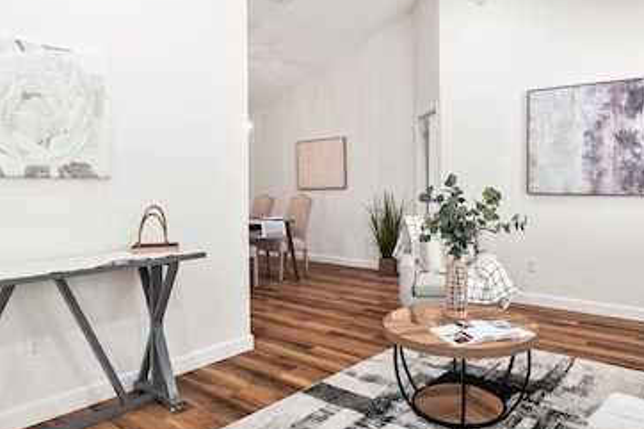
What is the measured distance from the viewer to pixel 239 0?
3.32 meters

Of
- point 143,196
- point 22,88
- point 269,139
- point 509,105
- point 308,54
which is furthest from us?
point 269,139

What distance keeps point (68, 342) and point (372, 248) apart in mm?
4210

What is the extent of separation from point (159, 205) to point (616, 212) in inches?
135

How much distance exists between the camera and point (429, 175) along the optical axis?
221 inches

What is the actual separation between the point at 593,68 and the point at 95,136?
367 centimetres

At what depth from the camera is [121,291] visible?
115 inches

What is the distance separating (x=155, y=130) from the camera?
2.97 m

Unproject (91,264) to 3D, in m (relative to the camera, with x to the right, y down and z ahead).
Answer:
(-1.03, 0.21, 2.43)

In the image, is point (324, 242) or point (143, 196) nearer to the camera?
point (143, 196)

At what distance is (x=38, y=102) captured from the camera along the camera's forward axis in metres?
2.51

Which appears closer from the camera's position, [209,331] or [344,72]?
[209,331]

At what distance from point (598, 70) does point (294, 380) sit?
3.32m

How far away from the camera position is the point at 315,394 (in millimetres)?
2762

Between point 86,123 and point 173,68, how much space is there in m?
0.62

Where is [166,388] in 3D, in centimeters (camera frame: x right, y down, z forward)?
(-79, 89, 278)

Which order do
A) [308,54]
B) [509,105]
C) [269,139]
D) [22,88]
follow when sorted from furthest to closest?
[269,139] > [308,54] > [509,105] > [22,88]

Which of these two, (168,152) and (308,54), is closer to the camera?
(168,152)

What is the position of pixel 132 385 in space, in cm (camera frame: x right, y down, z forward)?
(-102, 93, 297)

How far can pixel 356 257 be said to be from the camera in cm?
667

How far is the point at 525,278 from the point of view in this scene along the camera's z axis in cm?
440

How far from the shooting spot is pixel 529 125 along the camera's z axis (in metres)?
4.20

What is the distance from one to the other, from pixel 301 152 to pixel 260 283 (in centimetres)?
231
